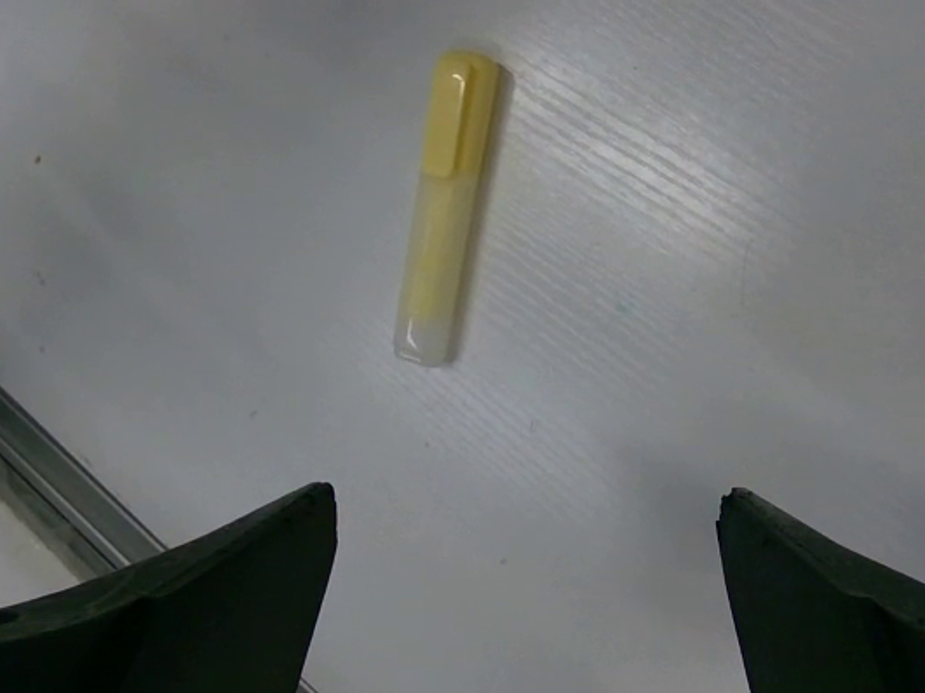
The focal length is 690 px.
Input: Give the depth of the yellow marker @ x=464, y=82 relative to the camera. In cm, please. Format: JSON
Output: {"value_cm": 24.4}
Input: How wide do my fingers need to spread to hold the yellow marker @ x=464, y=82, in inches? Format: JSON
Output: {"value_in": 0.8}
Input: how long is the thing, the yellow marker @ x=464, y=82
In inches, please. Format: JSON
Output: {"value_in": 4.6}
